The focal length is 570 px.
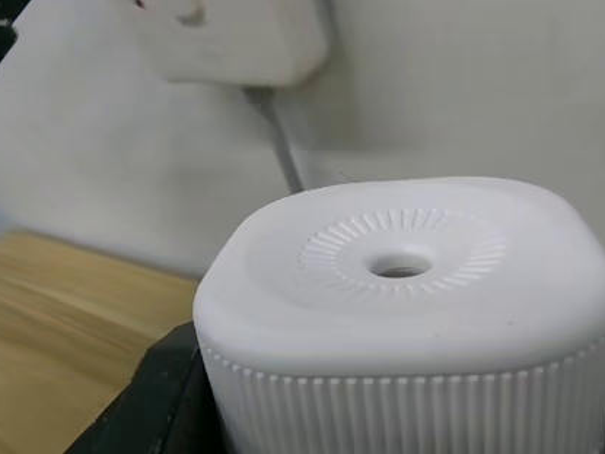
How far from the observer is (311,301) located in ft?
0.23

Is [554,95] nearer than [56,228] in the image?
Yes

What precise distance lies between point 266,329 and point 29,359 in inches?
16.72

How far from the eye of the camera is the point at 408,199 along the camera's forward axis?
0.10m

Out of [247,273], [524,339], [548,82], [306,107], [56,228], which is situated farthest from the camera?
[56,228]

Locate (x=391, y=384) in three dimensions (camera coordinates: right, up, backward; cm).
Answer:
(1.0, -1.7, -6.0)

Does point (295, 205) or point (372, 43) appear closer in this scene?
point (295, 205)

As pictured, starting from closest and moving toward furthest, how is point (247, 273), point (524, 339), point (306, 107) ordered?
1. point (524, 339)
2. point (247, 273)
3. point (306, 107)

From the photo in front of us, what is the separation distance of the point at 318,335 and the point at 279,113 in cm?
20.9

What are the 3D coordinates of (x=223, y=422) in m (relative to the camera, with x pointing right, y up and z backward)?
(-0.010, -0.026, -0.075)

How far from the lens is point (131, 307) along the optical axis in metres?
0.44

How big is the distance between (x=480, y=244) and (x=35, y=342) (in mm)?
439

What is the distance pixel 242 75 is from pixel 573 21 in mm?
118

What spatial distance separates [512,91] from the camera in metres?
0.19

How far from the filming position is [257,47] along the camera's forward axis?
20.9 centimetres

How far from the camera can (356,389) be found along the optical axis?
0.06m

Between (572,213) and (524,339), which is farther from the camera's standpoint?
(572,213)

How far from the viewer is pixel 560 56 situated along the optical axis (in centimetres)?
17.3

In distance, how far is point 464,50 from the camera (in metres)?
0.19

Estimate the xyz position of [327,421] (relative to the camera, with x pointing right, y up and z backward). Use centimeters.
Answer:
(0.3, -2.2, -6.3)

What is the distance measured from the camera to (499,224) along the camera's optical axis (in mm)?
85

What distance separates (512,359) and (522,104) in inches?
6.08
